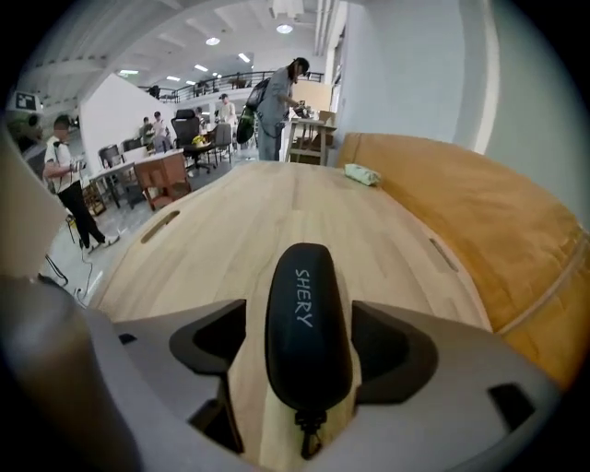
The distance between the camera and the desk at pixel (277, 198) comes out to thirty-five centimetres.
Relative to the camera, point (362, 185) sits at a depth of fifty-four centimetres.
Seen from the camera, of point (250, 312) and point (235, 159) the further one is point (235, 159).
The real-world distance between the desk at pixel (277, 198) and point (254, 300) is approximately twenty-six centimetres.
